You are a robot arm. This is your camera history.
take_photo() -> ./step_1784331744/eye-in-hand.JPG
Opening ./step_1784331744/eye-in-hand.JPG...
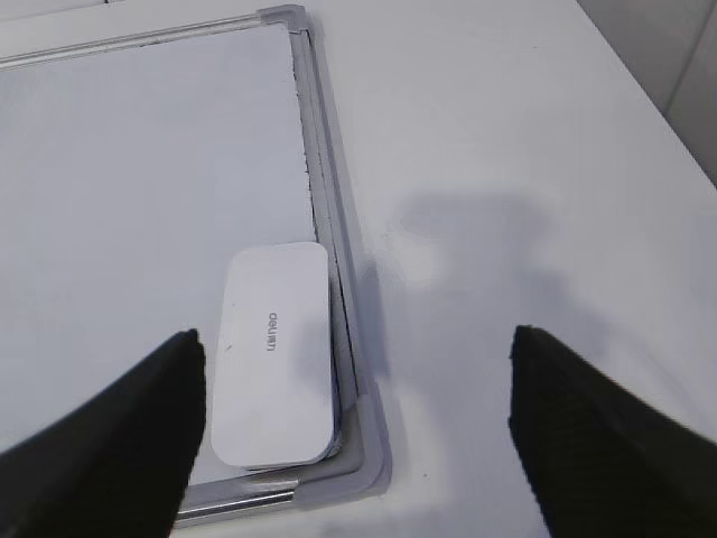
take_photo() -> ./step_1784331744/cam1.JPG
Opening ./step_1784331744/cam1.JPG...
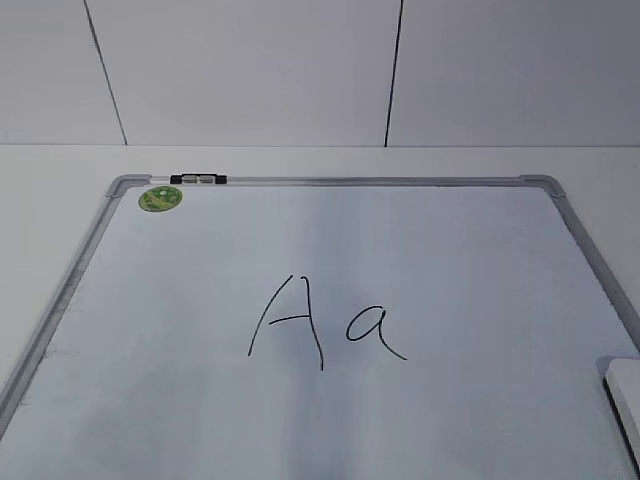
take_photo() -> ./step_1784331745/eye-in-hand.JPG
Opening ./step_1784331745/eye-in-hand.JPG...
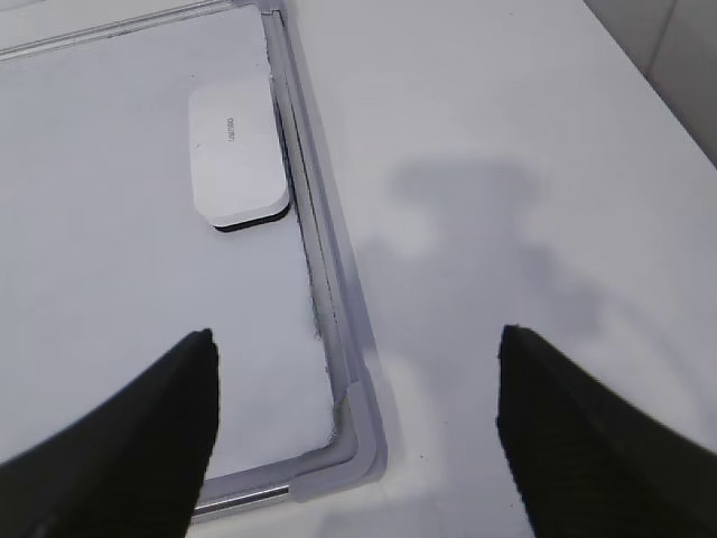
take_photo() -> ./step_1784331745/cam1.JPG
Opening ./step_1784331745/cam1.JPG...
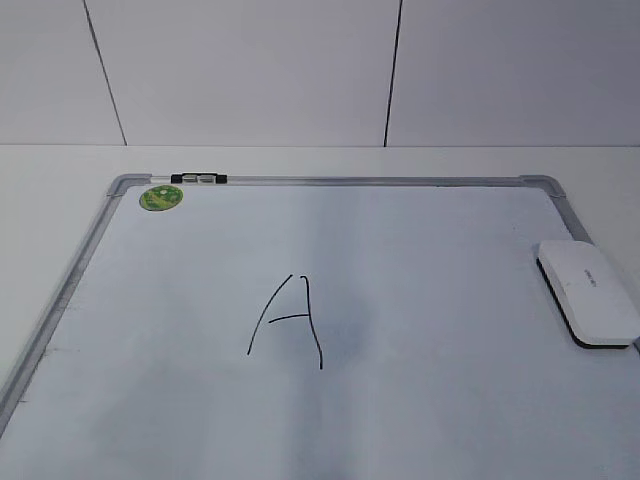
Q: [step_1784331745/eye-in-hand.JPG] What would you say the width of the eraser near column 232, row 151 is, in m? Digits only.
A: 0.06
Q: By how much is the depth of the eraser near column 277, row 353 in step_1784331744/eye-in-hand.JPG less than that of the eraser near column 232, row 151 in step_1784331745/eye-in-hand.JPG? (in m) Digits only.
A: 0.09
